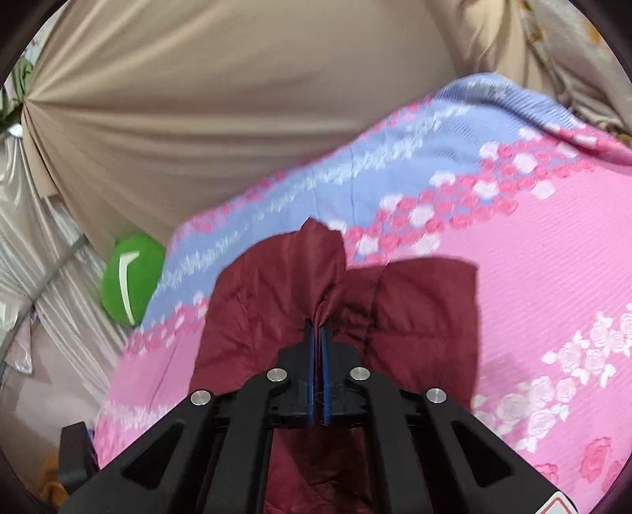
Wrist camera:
depth to the surface at 147,359 = 51.6 cm
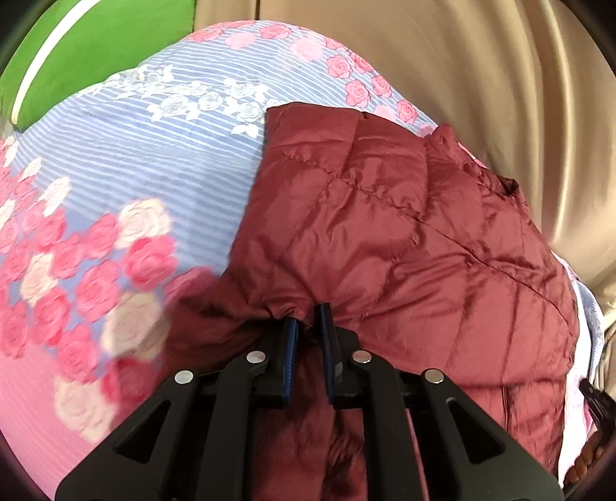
depth to the surface at 375,74 = 24.3 cm
